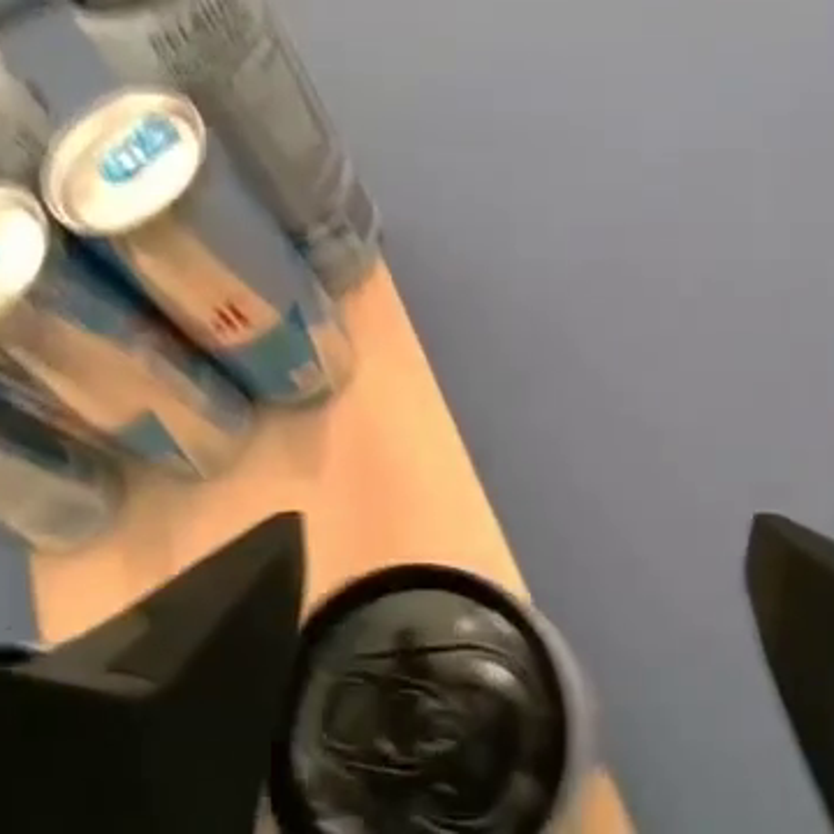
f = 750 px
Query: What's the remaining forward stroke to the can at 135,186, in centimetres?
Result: 12.7 centimetres
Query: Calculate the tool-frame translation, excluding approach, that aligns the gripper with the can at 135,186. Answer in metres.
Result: Left by 0.106 metres / up by 0.043 metres
